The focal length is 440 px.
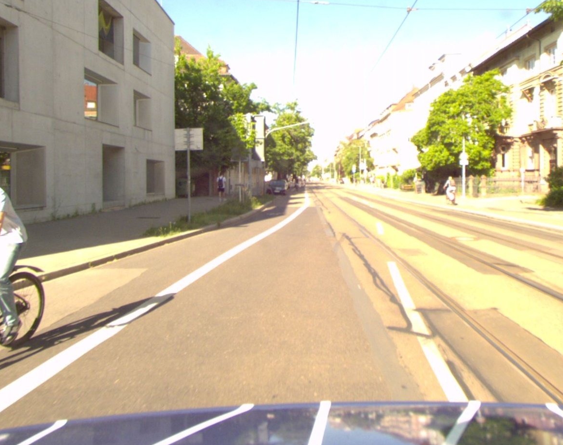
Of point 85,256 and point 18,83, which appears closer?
point 85,256

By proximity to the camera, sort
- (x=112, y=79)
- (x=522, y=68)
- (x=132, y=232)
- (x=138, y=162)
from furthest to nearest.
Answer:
(x=522, y=68), (x=138, y=162), (x=112, y=79), (x=132, y=232)

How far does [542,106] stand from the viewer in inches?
1252

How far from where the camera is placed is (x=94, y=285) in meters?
8.26

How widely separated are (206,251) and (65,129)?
9775mm

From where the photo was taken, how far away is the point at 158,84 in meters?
27.4

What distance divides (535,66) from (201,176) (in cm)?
2867

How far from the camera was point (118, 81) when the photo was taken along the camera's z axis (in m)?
21.9

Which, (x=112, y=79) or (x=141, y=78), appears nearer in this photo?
(x=112, y=79)

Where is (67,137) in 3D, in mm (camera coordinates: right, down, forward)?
(-8029, -3284, 17420)

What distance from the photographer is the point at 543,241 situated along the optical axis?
10.2 metres

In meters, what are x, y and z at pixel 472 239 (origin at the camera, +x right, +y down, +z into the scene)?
(4.93, 0.44, 10.92)

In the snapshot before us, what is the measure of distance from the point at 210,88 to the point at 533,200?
2433 centimetres

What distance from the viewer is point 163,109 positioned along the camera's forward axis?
93.3 ft

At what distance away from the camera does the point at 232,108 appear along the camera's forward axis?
3607cm

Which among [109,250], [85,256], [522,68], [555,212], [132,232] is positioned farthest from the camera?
[522,68]

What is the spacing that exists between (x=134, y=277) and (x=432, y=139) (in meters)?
33.3

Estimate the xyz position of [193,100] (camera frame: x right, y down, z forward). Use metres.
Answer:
(-6.87, -9.82, 35.34)

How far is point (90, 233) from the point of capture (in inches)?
563

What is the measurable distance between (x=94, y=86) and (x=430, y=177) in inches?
1273

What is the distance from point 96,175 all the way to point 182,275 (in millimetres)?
13249

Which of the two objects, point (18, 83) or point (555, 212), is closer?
point (18, 83)

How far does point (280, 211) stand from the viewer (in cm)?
2246
